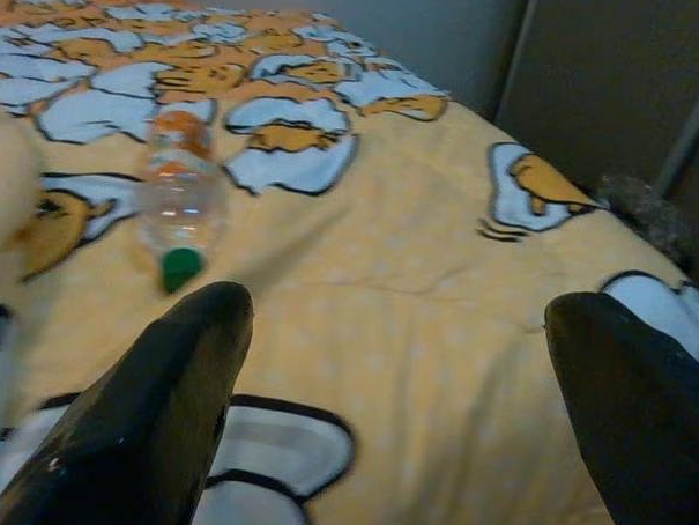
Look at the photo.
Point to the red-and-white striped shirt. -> I don't see a red-and-white striped shirt.
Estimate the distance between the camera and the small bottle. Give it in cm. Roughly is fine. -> Around 33 centimetres
